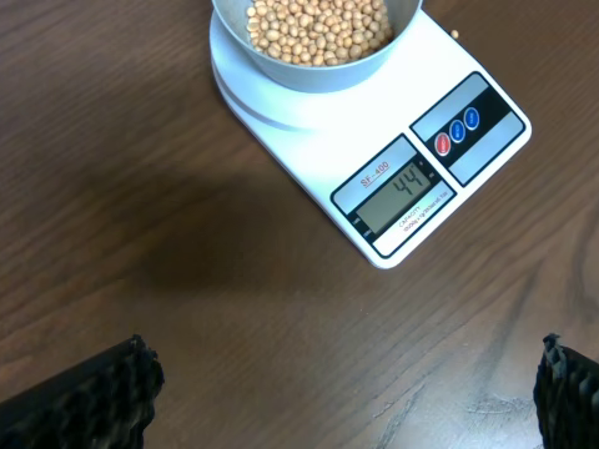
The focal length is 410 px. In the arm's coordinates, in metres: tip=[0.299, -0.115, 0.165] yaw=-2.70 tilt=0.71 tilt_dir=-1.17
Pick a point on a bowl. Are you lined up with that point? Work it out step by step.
Bowl: at (316, 80)
Where the gripper would land if it went straight down: (339, 344)
Error right in the image ≈ -0.016 m
Error up in the image ≈ 0.147 m
Image right, in the arm's axes = (cos(yaw), sin(yaw)) = (cos(-2.70), sin(-2.70)) = (-0.904, -0.427)
Image up, in the arm's axes = (-sin(yaw), cos(yaw)) = (0.427, -0.904)
Move = error right × image right + error up × image up = -0.016 × (-0.904, -0.427) + 0.147 × (0.427, -0.904) = (0.077, -0.126) m
Target = tip + move = (0.299, -0.115) + (0.077, -0.126) = (0.376, -0.241) m
Length of the move = √(0.077² + (-0.126)²) = 0.148 m
Lined up (within 0.02 m)? 0.148 ≥ 0.02, so no
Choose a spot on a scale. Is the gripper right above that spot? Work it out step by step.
Scale: at (391, 145)
Where the gripper would land if it went straight down: (339, 344)
Error right in the image ≈ 0.032 m
Error up in the image ≈ 0.129 m
Image right, in the arm's axes = (cos(yaw), sin(yaw)) = (cos(-2.70), sin(-2.70)) = (-0.904, -0.427)
Image up, in the arm's axes = (-sin(yaw), cos(yaw)) = (0.427, -0.904)
Move = error right × image right + error up × image up = 0.032 × (-0.904, -0.427) + 0.129 × (0.427, -0.904) = (0.026, -0.130) m
Target = tip + move = (0.299, -0.115) + (0.026, -0.130) = (0.325, -0.245) m
Length of the move = √(0.026² + (-0.130)²) = 0.133 m
Lined up (within 0.02 m)? 0.133 ≥ 0.02, so no
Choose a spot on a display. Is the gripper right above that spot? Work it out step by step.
Display: at (396, 195)
Where the gripper would land if it went straight down: (339, 344)
Error right in the image ≈ 0.036 m
Error up in the image ≈ 0.095 m
Image right, in the arm's axes = (cos(yaw), sin(yaw)) = (cos(-2.70), sin(-2.70)) = (-0.904, -0.427)
Image up, in the arm's axes = (-sin(yaw), cos(yaw)) = (0.427, -0.904)
Move = error right × image right + error up × image up = 0.036 × (-0.904, -0.427) + 0.095 × (0.427, -0.904) = (0.008, -0.101) m
Target = tip + move = (0.299, -0.115) + (0.008, -0.101) = (0.307, -0.216) m
Length of the move = √(0.008² + (-0.101)²) = 0.101 m
Lined up (within 0.02 m)? 0.101 ≥ 0.02, so no
